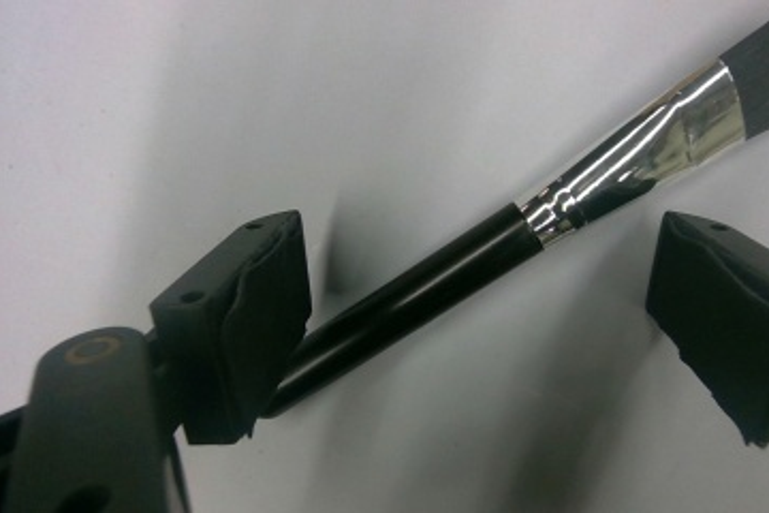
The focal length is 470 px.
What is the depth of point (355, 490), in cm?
12.2
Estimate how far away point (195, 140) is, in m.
0.11
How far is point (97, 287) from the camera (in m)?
0.12
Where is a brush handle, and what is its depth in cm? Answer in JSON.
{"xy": [500, 242], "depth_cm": 9.6}
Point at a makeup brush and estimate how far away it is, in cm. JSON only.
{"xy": [767, 80], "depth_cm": 8.8}
